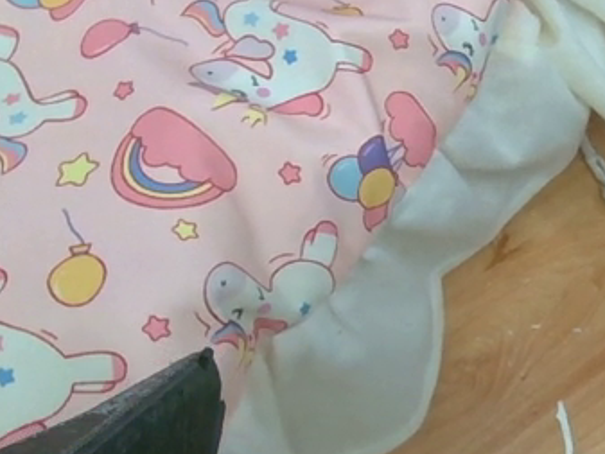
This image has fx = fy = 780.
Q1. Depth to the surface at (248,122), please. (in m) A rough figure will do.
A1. The depth is 0.24 m.

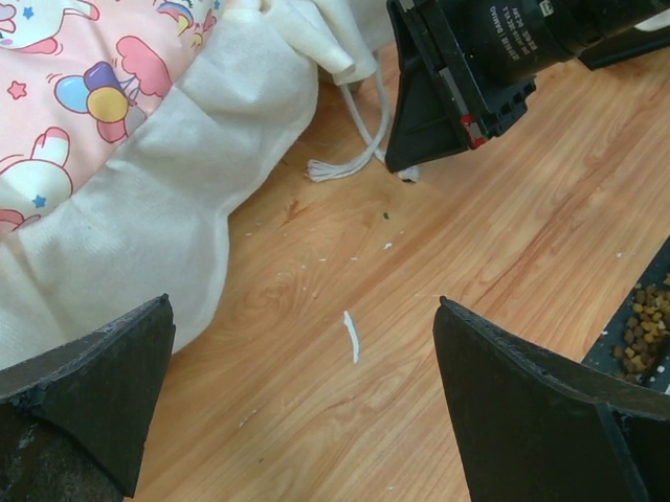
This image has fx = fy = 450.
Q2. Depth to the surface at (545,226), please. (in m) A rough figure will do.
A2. The depth is 0.34 m.

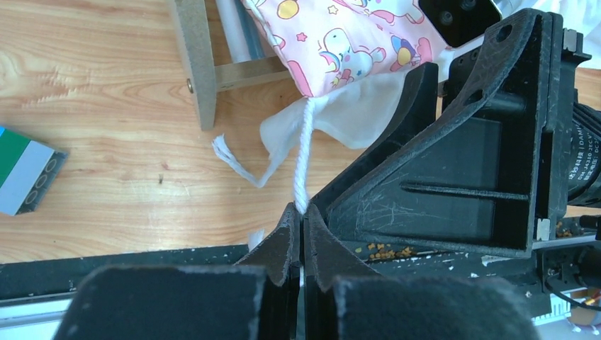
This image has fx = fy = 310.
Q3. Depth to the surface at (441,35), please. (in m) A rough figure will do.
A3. The depth is 0.20 m.

